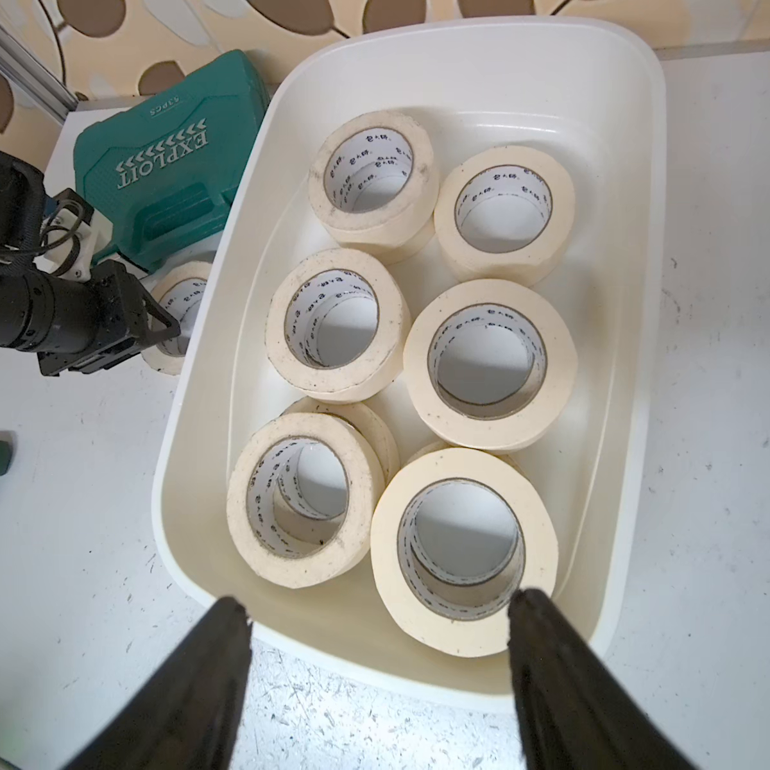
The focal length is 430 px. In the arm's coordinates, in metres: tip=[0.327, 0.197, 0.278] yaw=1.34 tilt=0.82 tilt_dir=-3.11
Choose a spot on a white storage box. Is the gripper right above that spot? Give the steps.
White storage box: at (645, 199)
Where the gripper would land: (459, 558)
Gap right in the picture ~ 0.143 m
Gap up in the picture ~ 0.219 m
Picture right, in the arm's axes = (cos(yaw), sin(yaw)) = (cos(1.34), sin(1.34)) = (0.229, 0.973)
Picture up, in the arm's axes = (-sin(yaw), cos(yaw)) = (-0.973, 0.229)
Move = gap right * picture right + gap up * picture up = 0.143 * (0.229, 0.973) + 0.219 * (-0.973, 0.229) = (-0.180, 0.189) m
Goal = tip + move = (0.327, 0.197) + (-0.180, 0.189) = (0.147, 0.386) m
Length of the move = sqrt((-0.180)**2 + 0.189**2) = 0.261 m
Lined up (within 0.02 m)? 0.261 >= 0.02, so no
